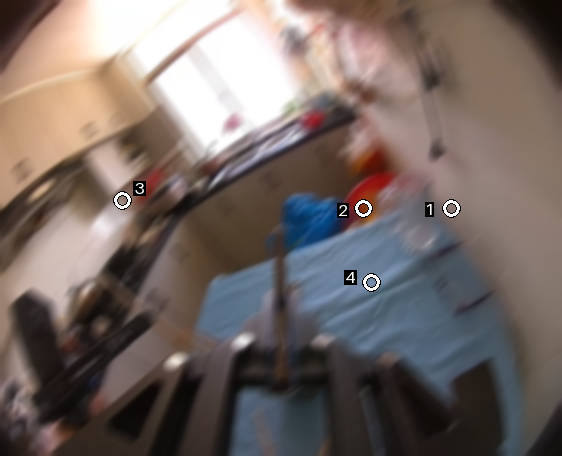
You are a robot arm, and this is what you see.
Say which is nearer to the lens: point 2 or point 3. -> point 2
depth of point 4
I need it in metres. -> 0.40 meters
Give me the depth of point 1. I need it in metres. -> 0.51 meters
